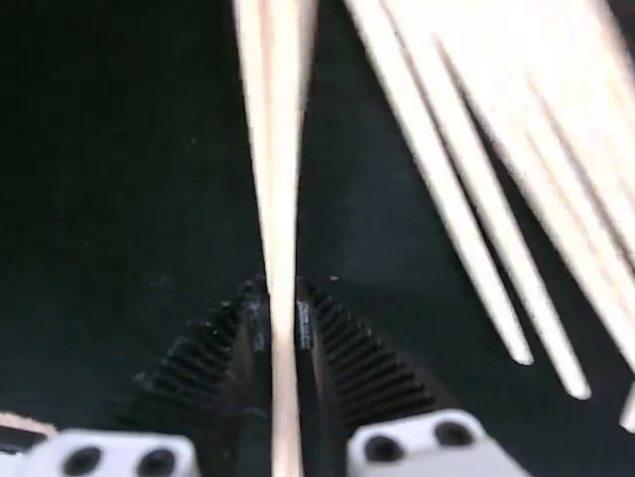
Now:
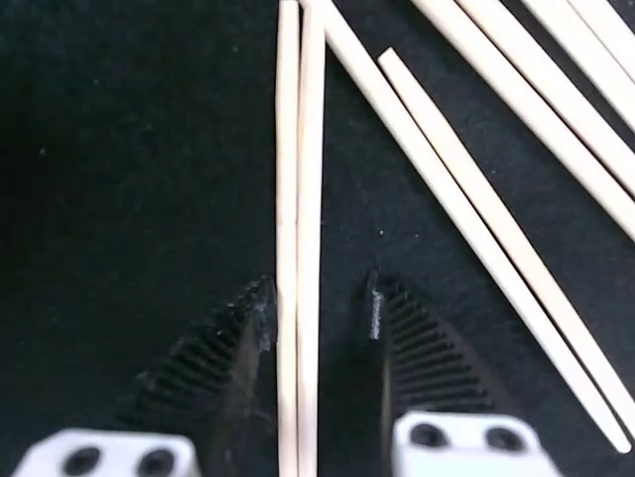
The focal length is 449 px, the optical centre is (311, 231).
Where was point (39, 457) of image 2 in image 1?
on the gripper
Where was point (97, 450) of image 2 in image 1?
on the gripper
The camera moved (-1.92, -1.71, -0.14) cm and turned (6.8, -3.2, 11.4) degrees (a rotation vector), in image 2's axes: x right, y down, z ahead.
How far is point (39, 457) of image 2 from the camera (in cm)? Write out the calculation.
In image 1: it moves with the camera, so can't triangulate
Depth by eye ≈ 7.1 cm
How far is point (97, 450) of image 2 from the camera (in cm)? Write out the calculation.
In image 1: it moves with the camera, so can't triangulate
Depth by eye ≈ 7.3 cm
